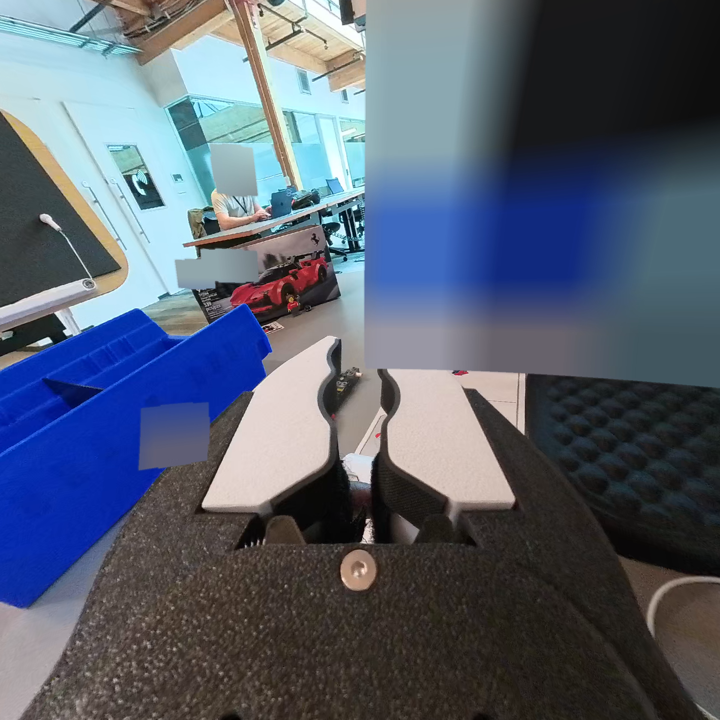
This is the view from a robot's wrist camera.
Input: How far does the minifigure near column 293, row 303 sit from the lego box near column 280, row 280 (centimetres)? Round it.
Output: About 5 centimetres apart.
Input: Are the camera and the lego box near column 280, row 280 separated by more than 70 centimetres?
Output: no
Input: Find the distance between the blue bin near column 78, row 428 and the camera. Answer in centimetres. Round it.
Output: 21 centimetres or so.
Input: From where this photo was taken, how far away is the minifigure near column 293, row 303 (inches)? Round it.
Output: It's about 23 inches away.
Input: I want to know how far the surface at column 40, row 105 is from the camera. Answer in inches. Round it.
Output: The camera is 132 inches from the surface at column 40, row 105.
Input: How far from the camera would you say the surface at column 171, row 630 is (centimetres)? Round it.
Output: Estimated at 4 centimetres.
